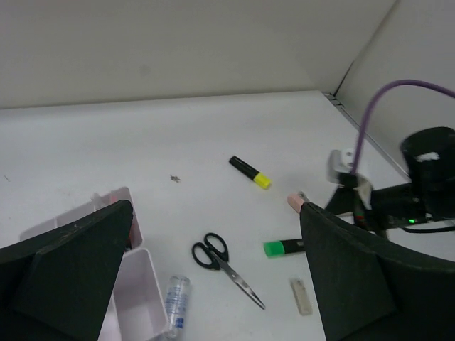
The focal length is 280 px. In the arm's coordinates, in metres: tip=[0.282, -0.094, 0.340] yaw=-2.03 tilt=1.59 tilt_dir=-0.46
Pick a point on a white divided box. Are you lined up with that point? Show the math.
White divided box: at (136, 317)
Going straight down, the gripper lands at: (161, 333)
Offset right in the image: about -0.037 m
Offset up in the image: about 0.016 m
Image right, in the arm's axes = (cos(yaw), sin(yaw)) = (cos(-2.03), sin(-2.03)) = (-0.443, -0.896)
Image up, in the arm's axes = (-sin(yaw), cos(yaw)) = (0.896, -0.443)
Move = offset right * image right + offset up * image up = -0.037 * (-0.443, -0.896) + 0.016 * (0.896, -0.443) = (0.031, 0.026) m
Goal = tip + move = (0.282, -0.094) + (0.031, 0.026) = (0.313, -0.068) m
Length of the move = sqrt(0.031^2 + 0.026^2) = 0.040 m
Lined up (within 0.02 m)? 0.040 >= 0.02, so no
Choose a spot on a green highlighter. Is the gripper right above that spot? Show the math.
Green highlighter: at (279, 248)
Going straight down, the gripper lands at: (161, 333)
Offset right in the image: about 0.192 m
Offset up in the image: about 0.146 m
Image right, in the arm's axes = (cos(yaw), sin(yaw)) = (cos(-2.03), sin(-2.03)) = (-0.443, -0.896)
Image up, in the arm's axes = (-sin(yaw), cos(yaw)) = (0.896, -0.443)
Move = offset right * image right + offset up * image up = 0.192 * (-0.443, -0.896) + 0.146 * (0.896, -0.443) = (0.046, -0.237) m
Goal = tip + move = (0.282, -0.094) + (0.046, -0.237) = (0.328, -0.331) m
Length of the move = sqrt(0.046^2 + (-0.237)^2) = 0.241 m
Lined up (within 0.02 m)? 0.241 >= 0.02, so no
